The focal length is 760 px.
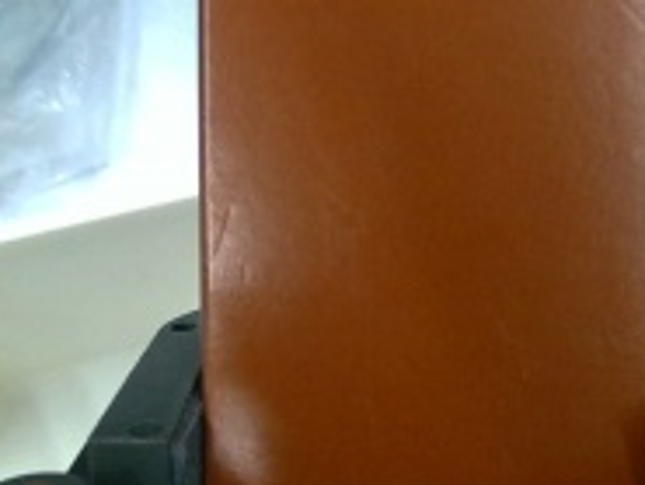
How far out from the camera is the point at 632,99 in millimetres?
76

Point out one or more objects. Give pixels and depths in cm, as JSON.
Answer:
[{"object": "brown box", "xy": [437, 308], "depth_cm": 7.5}]

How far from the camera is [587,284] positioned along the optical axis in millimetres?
75

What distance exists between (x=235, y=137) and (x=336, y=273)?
1.7 cm

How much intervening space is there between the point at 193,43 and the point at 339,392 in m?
0.272

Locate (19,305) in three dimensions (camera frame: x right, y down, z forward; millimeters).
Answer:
(-81, 17, 207)

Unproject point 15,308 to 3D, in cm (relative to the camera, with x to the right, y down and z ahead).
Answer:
(-8.3, 1.8, 20.7)

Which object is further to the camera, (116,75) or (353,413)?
(116,75)

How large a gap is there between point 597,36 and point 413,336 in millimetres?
36

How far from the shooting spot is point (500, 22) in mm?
78

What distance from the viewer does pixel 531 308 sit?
0.246ft

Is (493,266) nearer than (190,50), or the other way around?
(493,266)

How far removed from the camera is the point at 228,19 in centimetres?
7.8

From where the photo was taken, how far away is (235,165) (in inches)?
3.03

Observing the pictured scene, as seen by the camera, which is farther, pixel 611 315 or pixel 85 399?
pixel 85 399

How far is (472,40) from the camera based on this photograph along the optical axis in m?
0.078

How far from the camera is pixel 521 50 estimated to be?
0.254 ft
